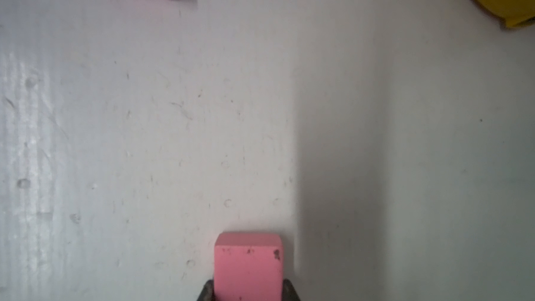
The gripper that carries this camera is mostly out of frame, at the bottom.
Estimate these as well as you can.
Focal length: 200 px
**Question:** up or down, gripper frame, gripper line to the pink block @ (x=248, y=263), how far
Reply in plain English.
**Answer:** In the gripper's frame, the pink block @ (x=248, y=263) sits relative to its pointing line, up or down, at 0.022 meters up.

